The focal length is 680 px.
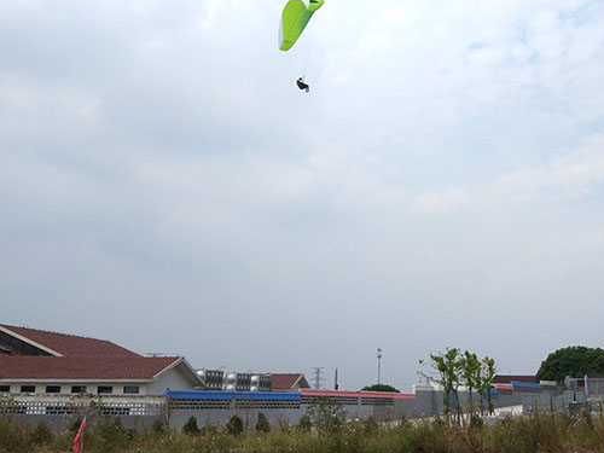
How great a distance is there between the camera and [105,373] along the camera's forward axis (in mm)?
33620

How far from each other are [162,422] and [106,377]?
47.0ft

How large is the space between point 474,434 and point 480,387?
8.33 metres

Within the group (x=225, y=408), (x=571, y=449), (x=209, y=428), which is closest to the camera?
(x=571, y=449)

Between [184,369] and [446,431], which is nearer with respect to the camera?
[446,431]

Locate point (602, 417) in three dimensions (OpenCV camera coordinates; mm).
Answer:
(6174, 3932, 13505)

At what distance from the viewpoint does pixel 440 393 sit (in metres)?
43.0

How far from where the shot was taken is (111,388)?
33350 millimetres

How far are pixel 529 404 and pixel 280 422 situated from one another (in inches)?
759

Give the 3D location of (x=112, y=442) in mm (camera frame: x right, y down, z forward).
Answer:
(-3553, 4100, 13358)

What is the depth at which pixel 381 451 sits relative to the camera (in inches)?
493

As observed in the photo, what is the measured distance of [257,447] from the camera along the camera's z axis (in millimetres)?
13026

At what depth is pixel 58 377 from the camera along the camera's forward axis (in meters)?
33.9

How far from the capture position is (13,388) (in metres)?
34.3

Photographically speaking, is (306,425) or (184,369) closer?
(306,425)

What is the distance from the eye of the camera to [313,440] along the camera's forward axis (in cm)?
1293

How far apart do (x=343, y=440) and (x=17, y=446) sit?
620cm

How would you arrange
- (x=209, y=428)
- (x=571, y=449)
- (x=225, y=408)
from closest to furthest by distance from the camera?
1. (x=571, y=449)
2. (x=209, y=428)
3. (x=225, y=408)

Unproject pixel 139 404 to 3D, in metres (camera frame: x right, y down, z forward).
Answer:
(-5.79, 6.39, 25.23)

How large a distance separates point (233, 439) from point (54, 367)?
23.9 metres

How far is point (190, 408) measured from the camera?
85.2ft

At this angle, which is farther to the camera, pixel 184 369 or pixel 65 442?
pixel 184 369

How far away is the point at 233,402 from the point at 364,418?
11297 mm
